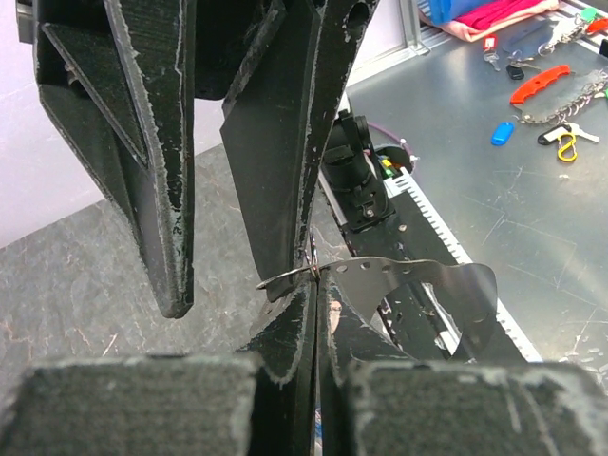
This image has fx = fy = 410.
- Give me the range from the camera to the surface at <293, 200>.
- 4.5 in
- What's the distance from my viewpoint to the surface at <74, 50>?
- 4.3 in
- What's farther from the viewpoint: the surface at <590, 345> or the surface at <141, 179>?
- The surface at <590, 345>
- depth check: the surface at <76, 353> vs the surface at <15, 269>, which is farther
- The surface at <15, 269>
- Report the depth value at the surface at <135, 312>.
- 25.1 in
- If you measured straight from the surface at <141, 179> to the surface at <76, 353> with a ruler, what would you get?
- 24.9 in
